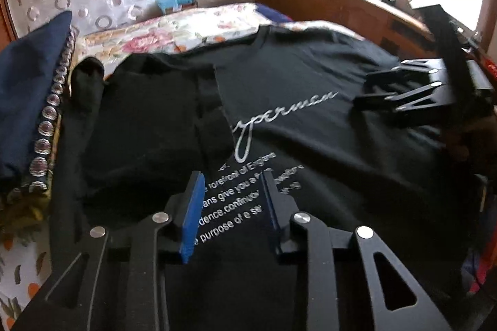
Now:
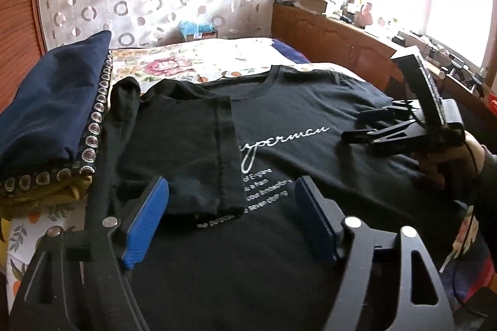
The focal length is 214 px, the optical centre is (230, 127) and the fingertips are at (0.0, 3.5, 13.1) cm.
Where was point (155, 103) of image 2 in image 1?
[123, 84]
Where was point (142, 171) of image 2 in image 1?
[110, 172]
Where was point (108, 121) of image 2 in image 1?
[67, 114]
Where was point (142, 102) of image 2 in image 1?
[107, 84]
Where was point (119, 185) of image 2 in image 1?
[84, 195]
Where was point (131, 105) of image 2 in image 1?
[92, 90]
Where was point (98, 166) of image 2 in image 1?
[58, 175]
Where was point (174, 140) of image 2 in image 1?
[147, 126]
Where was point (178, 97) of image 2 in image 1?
[149, 72]
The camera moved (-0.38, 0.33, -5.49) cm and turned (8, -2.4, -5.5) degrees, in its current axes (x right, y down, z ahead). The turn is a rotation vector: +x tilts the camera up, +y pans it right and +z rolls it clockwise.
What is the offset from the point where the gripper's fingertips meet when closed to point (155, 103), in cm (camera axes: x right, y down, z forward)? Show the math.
In image 1: (123, 84)
Lens distortion: too large to triangulate
Estimated depth ≈ 27.3 cm
Right of the camera ≈ -10.0 cm
Down from the camera ≈ -3.2 cm
From the fingertips = (right, down, depth) - fingertips = (-10.0, -3.2, 27.3) - (0.0, 3.5, 13.1) = (-10.0, -6.7, 14.2) cm
Between the fingers? no
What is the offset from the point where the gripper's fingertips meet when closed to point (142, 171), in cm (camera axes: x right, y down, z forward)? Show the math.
In image 1: (110, 172)
Lens distortion: too large to triangulate
Estimated depth ≈ 19.5 cm
Right of the camera ≈ -8.6 cm
Down from the camera ≈ 4.3 cm
From the fingertips = (right, down, depth) - fingertips = (-8.6, 4.3, 19.5) - (0.0, 3.5, 13.1) = (-8.6, 0.8, 6.4) cm
Between the fingers? no
